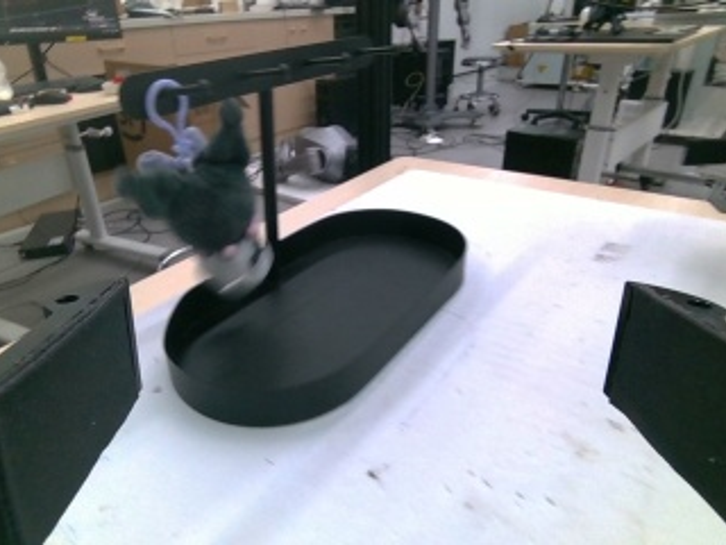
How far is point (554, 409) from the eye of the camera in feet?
1.00

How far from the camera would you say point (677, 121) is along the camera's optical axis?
329.6 centimetres

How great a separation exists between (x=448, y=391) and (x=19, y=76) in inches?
91.95

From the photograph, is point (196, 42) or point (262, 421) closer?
point (262, 421)

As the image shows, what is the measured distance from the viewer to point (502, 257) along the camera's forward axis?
483 millimetres

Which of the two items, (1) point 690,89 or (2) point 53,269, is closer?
(2) point 53,269

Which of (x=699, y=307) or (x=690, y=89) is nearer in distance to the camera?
(x=699, y=307)

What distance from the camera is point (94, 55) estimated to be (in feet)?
6.87

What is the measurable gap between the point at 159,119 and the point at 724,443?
0.28 metres

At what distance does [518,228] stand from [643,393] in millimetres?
472

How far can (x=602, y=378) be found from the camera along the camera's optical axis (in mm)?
333

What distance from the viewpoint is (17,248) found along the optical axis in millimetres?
2016

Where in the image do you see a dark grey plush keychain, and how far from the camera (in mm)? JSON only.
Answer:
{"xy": [203, 194], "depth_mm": 290}

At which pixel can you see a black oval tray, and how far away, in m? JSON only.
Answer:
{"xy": [318, 312], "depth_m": 0.398}

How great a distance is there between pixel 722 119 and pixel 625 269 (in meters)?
3.76

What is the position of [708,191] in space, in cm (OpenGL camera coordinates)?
(153.7, 36.0, -231.7)

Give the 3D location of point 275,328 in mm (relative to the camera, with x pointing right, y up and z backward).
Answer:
(-68, -43, -378)

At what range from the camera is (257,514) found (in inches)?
9.49

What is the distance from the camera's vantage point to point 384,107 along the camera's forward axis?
146.6 cm
